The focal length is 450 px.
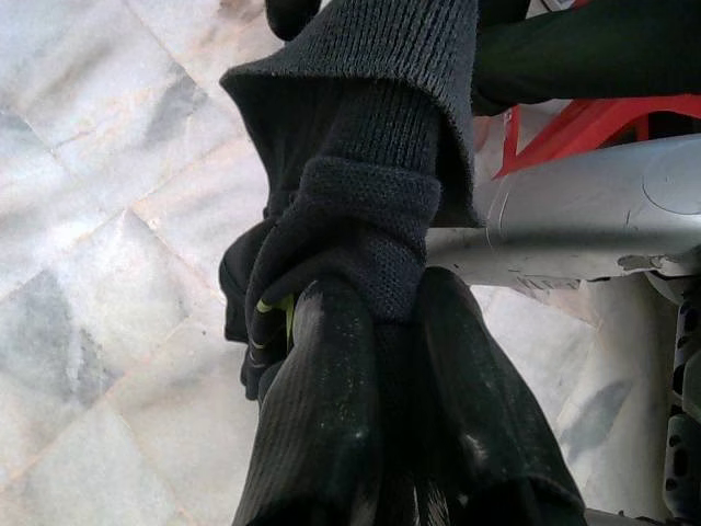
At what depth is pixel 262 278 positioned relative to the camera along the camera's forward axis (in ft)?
0.381

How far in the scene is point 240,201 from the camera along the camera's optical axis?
86.7 cm

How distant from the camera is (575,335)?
2.969ft

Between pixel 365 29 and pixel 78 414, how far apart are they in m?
0.838

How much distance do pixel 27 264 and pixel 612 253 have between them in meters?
0.891

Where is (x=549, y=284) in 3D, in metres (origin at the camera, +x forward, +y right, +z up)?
(0.342, 0.151, -0.015)

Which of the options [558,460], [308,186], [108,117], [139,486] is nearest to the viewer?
[558,460]

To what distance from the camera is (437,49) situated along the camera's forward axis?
0.251 feet

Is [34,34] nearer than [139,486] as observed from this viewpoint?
No

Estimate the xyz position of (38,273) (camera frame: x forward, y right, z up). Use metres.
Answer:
(0.777, -0.553, -0.016)

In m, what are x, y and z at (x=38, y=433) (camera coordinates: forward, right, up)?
(0.708, -0.503, -0.270)

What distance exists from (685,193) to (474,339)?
0.255 meters

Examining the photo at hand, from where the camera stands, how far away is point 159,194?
0.848m

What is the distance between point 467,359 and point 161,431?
0.794 m

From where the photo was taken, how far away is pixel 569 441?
2.793 feet

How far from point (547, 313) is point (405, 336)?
3.027 ft

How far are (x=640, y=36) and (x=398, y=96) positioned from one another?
561 millimetres

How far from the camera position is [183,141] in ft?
2.904

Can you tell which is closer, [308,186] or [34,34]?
[308,186]

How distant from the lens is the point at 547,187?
308mm

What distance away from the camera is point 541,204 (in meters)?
0.305

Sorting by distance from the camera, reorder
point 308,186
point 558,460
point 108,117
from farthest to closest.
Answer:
point 108,117, point 308,186, point 558,460

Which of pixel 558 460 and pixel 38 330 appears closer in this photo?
pixel 558 460
